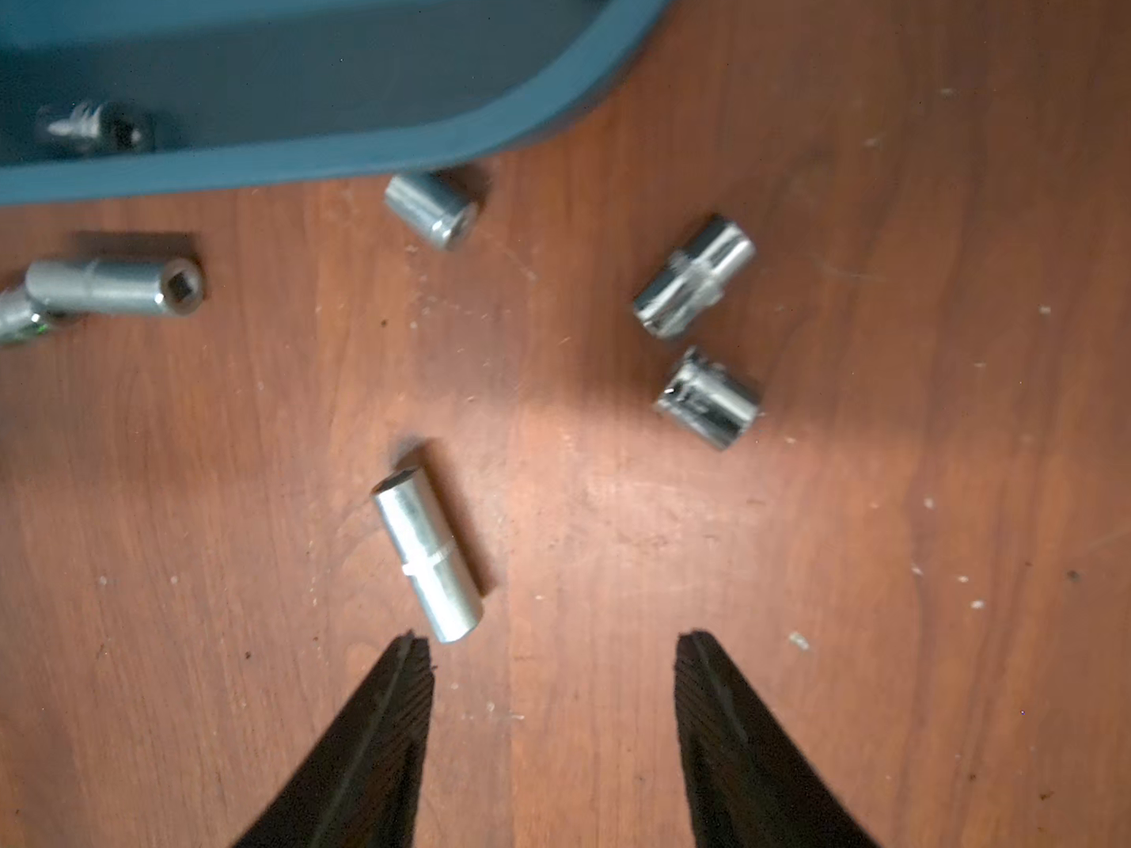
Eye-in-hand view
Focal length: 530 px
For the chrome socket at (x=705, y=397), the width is 1.5 cm.
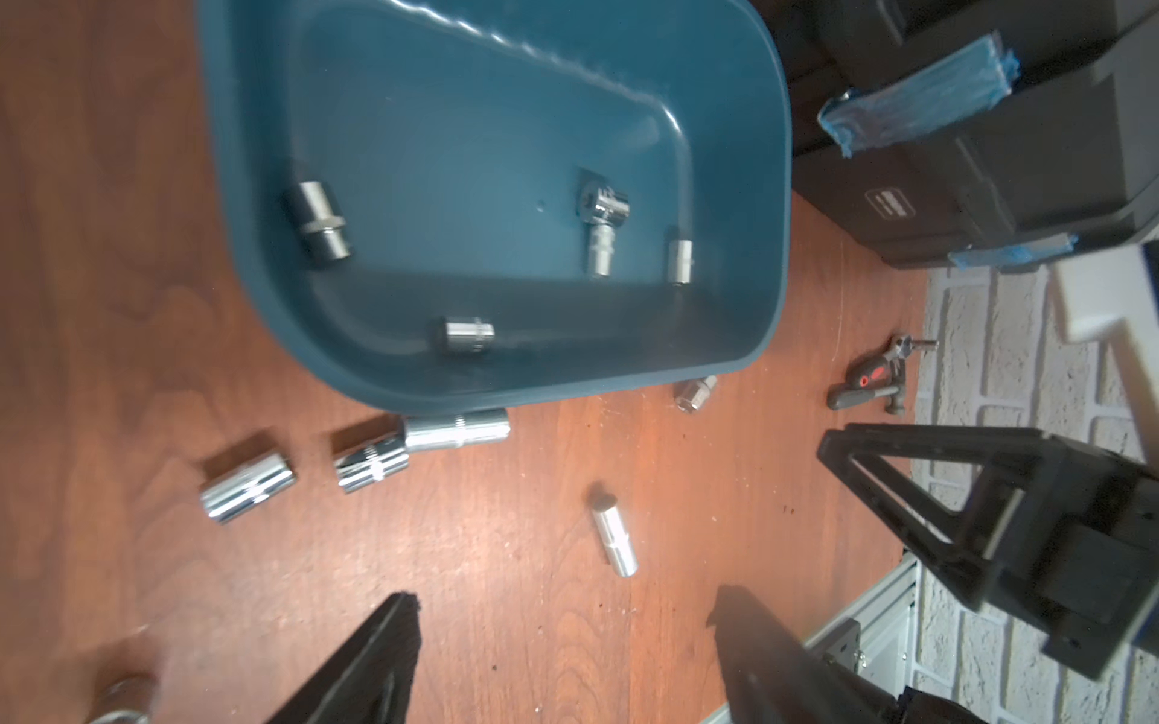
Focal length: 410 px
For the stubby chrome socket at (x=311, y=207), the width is 1.6 cm.
